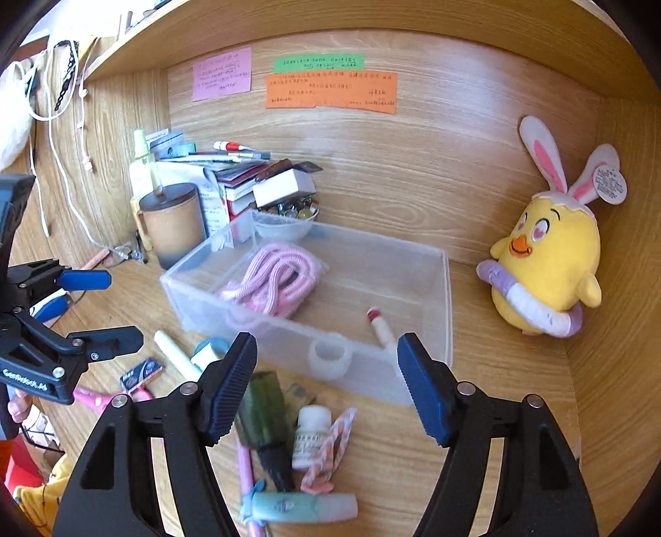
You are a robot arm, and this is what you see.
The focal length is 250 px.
Distance from camera: which is greater, the spot at pixel (x=500, y=412) or the spot at pixel (x=438, y=133)?
A: the spot at pixel (x=500, y=412)
B: the spot at pixel (x=438, y=133)
Answer: B
In this picture, how far from the camera is the spot at pixel (x=332, y=245)?
A: 22 cm
B: 31 cm
C: 44 cm
D: 15 cm
Answer: B
How far back from the lens is the spot at pixel (x=178, y=217)?
A: 7 cm
B: 11 cm
C: 18 cm
D: 29 cm
Answer: D
the spot at pixel (x=344, y=330) or the spot at pixel (x=243, y=431) nearer to camera
A: the spot at pixel (x=344, y=330)
B: the spot at pixel (x=243, y=431)
Answer: B
